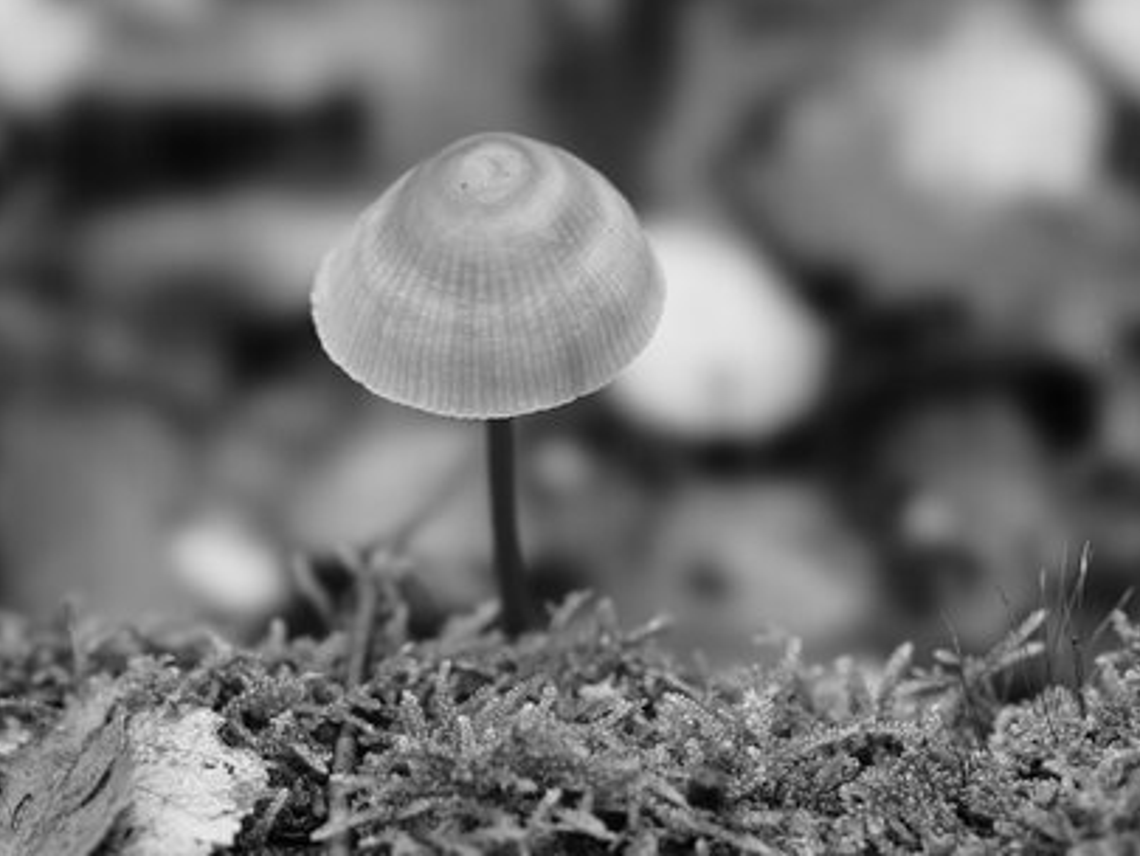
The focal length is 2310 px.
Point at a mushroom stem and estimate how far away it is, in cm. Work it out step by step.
Location: (505, 533)
Edges: (496, 420), (519, 632)
Size in the image = √((519 − 496)² + (632 − 420)²) = 213 px
Actual size ≈ 1.4 cm
Distance from the camera = focal length × actual size / size in the image = 2310 × 1.4 / 213 = 15.2 cm
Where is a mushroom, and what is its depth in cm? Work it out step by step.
Location: (491, 302)
Edges: (496, 133), (508, 629)
Size in the image = √((508 − 496)² + (629 − 133)²) = 496 px
Actual size ≈ 2.9 cm
Distance from the camera = focal length × actual size / size in the image = 2310 × 2.9 / 496 = 13.5 cm
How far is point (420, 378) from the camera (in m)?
0.134
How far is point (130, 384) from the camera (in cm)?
18.8
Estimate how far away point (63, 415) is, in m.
0.186
